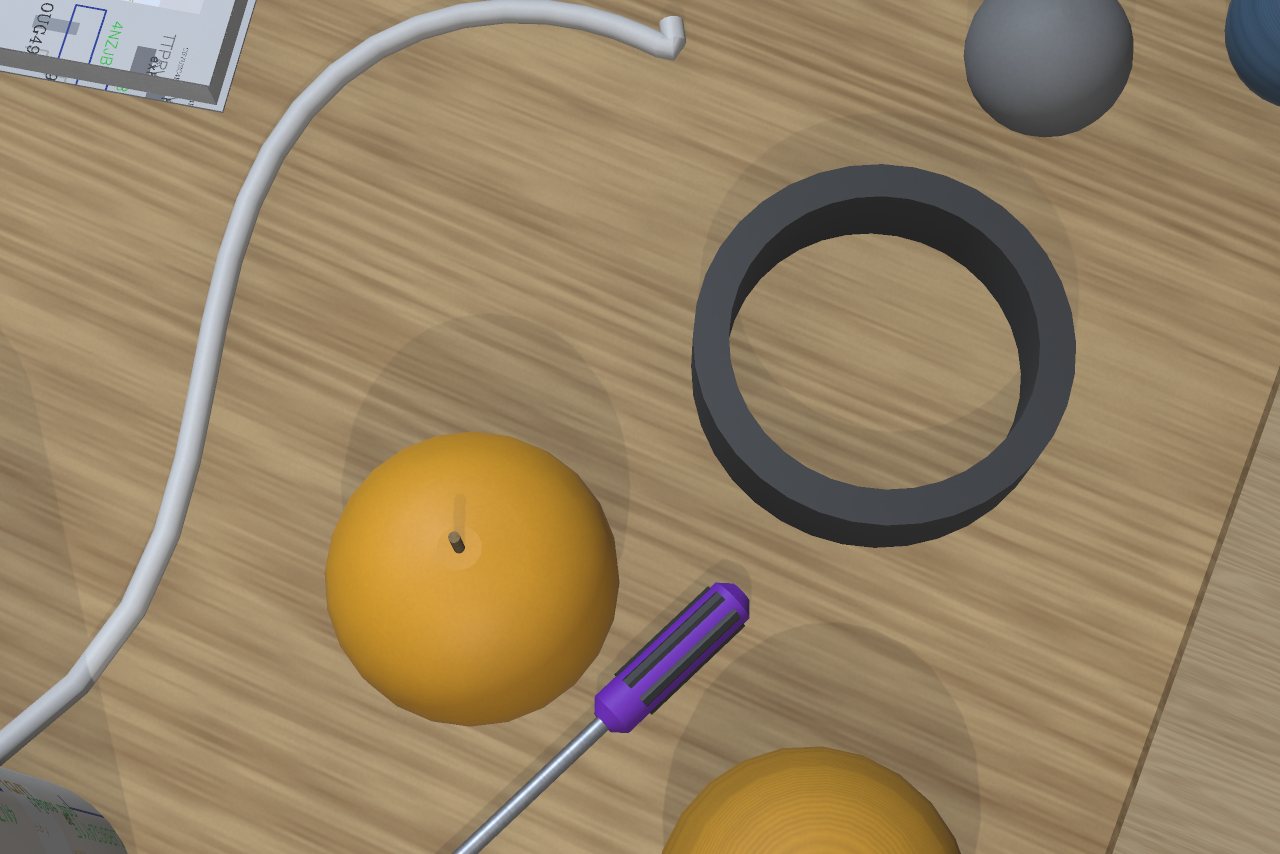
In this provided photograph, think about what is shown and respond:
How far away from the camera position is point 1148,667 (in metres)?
0.438

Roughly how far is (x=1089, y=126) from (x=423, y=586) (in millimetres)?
225

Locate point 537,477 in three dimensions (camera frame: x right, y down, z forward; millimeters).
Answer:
(-23, 11, 397)

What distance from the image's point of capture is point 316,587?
1.461 feet

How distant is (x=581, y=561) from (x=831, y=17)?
0.602 ft

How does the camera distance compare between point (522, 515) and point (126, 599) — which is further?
point (126, 599)

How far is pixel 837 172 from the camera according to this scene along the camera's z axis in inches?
17.73

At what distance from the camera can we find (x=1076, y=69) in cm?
44.2

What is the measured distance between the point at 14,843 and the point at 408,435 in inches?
5.93

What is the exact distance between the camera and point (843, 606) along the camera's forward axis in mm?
443

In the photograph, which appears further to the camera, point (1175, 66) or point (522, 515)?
point (1175, 66)

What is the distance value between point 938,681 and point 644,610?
0.074 metres

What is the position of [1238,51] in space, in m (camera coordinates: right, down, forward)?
(0.154, -0.097, 0.461)

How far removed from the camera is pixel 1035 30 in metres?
0.442

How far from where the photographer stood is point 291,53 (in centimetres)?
48.8

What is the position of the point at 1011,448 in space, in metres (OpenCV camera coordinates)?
(0.089, 0.005, 0.429)

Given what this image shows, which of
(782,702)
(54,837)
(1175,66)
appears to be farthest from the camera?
(1175,66)

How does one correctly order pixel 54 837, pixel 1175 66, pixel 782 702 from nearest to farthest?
pixel 54 837 < pixel 782 702 < pixel 1175 66

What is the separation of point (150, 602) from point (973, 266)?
0.225 metres

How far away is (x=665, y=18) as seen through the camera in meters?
0.483

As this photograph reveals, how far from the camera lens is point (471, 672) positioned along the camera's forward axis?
0.386 m

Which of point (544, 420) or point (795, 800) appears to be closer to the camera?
point (795, 800)

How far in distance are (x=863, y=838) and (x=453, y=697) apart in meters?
0.093
